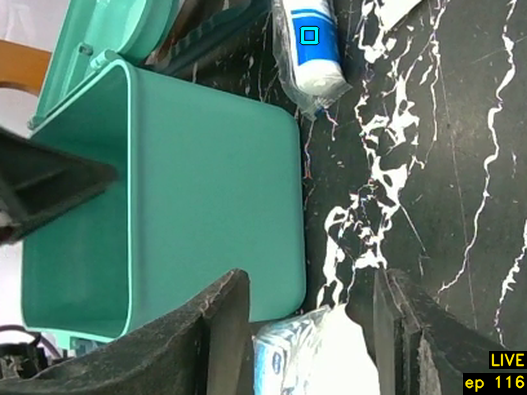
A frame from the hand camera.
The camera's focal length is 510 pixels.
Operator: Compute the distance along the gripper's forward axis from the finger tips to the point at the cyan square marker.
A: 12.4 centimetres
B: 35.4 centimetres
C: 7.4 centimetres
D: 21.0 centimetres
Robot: D
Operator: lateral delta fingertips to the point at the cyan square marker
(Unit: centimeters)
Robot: Left by 0.6 centimetres.
